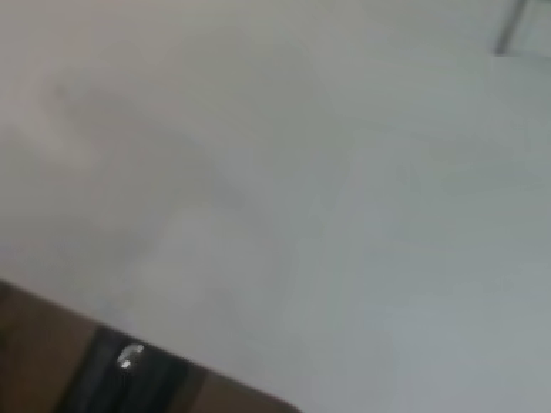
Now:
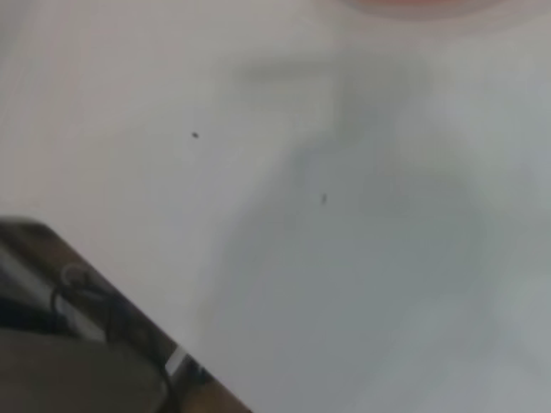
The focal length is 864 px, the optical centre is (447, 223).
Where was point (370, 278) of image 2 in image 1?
[121, 150]
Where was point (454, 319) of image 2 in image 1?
[208, 166]
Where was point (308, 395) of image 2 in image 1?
[80, 265]
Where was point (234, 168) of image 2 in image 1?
out of view
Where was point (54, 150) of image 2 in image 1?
out of view
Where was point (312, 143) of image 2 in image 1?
[37, 46]
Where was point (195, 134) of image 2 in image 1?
out of view
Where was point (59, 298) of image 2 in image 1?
out of view
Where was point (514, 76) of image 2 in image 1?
out of view
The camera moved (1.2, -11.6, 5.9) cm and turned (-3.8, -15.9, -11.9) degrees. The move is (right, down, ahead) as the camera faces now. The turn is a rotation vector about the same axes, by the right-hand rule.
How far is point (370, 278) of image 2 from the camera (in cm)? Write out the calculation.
Same point in image 1: (121, 150)
Lens distortion: small
Without the rotation = (121, 150) rotated by (3.8, 15.9, 11.9) degrees = (398, 59)
Parallax in y = 59 - 278 = -219 px
Pixels from centre = 59 - 223 = -164 px
Depth = (focal length · move down - pixels from centre · move ahead) / parallax = (864 · (-11.6) - (-164) · 5.9) / (-219) = (-10022.4 - (-967.6)) / (-219) = -9054.8 / (-219) = 41.3 cm
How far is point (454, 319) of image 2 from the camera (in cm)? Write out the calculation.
Same point in image 1: (208, 166)
Lens distortion: small
Without the rotation = (208, 166) rotated by (3.8, 15.9, 11.9) degrees = (473, 89)
Parallax in y = 89 - 319 = -230 px
Pixels from centre = 89 - 223 = -134 px
Depth = (focal length · move down - pixels from centre · move ahead) / parallax = (864 · (-11.6) - (-134) · 5.9) / (-230) = (-10022.4 - (-790.6)) / (-230) = -9231.8 / (-230) = 40.1 cm
